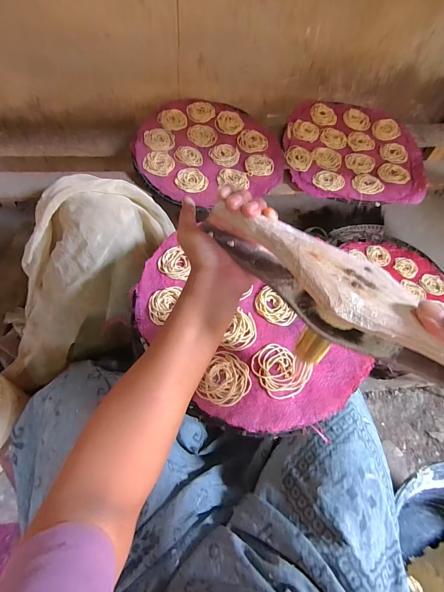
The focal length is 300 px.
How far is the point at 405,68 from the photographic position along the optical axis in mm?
920

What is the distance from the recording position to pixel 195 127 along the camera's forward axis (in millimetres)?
755

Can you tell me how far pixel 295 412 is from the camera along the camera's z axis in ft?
1.179

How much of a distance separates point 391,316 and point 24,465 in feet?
1.865

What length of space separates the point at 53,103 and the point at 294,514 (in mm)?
1206

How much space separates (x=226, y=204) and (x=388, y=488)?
0.482 metres

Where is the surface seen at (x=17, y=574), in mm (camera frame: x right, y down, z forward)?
(-129, 177, 188)

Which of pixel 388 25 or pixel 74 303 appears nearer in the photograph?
pixel 74 303

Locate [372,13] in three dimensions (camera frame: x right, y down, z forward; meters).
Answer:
(0.411, -0.770, 0.810)

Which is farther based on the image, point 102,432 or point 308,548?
point 308,548

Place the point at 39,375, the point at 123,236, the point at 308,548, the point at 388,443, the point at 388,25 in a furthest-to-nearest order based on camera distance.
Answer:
1. the point at 388,25
2. the point at 388,443
3. the point at 39,375
4. the point at 123,236
5. the point at 308,548

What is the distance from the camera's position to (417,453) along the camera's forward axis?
72.7 centimetres

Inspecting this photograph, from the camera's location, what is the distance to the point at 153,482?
0.901 feet

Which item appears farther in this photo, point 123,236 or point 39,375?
point 39,375

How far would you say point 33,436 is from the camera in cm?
49.0

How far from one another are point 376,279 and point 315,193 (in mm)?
535

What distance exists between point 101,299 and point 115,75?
719mm

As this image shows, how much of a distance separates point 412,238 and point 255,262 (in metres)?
1.112

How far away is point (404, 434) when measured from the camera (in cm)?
75.2

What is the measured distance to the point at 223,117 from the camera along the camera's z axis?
2.526ft

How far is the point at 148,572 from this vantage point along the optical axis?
352 millimetres

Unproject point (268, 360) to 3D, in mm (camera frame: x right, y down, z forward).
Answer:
(62, 85, 395)

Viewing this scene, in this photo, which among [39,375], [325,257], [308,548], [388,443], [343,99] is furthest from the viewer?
[343,99]
